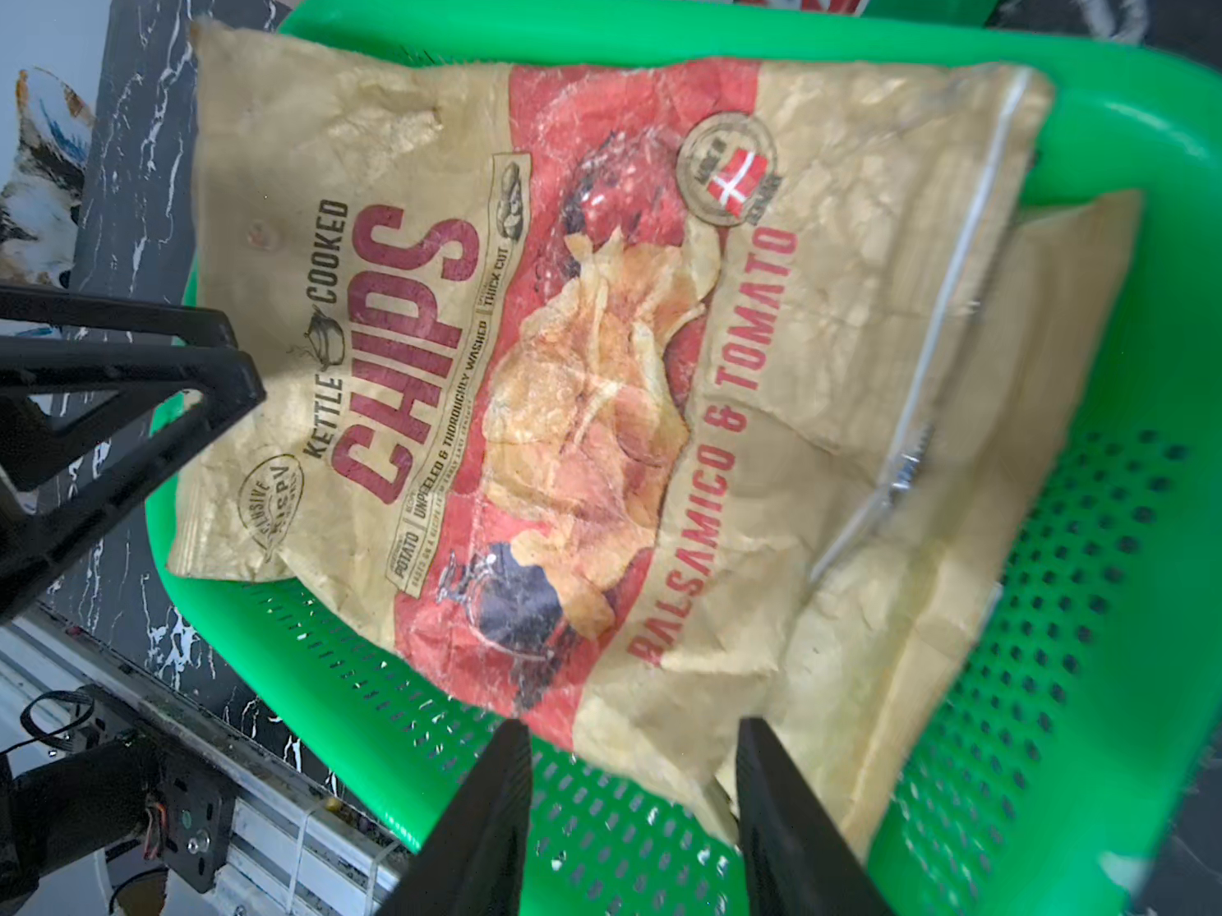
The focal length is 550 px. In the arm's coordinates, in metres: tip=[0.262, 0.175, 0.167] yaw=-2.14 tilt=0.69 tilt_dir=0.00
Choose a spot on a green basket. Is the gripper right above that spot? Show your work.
Green basket: at (1202, 462)
Where the gripper would land: (748, 631)
Error right in the image ≈ 0.101 m
Error up in the image ≈ 0.047 m
Image right, in the arm's axes = (cos(yaw), sin(yaw)) = (cos(-2.14), sin(-2.14)) = (-0.539, -0.842)
Image up, in the arm's axes = (-sin(yaw), cos(yaw)) = (0.842, -0.539)
Move = error right × image right + error up × image up = 0.101 × (-0.539, -0.842) + 0.047 × (0.842, -0.539) = (-0.015, -0.110) m
Goal = tip + move = (0.262, 0.175) + (-0.015, -0.110) = (0.247, 0.065) m
Distance to move = √((-0.015)² + (-0.110)²) = 0.111 m
Lined up (within 0.02 m)? 0.111 ≥ 0.02, so no
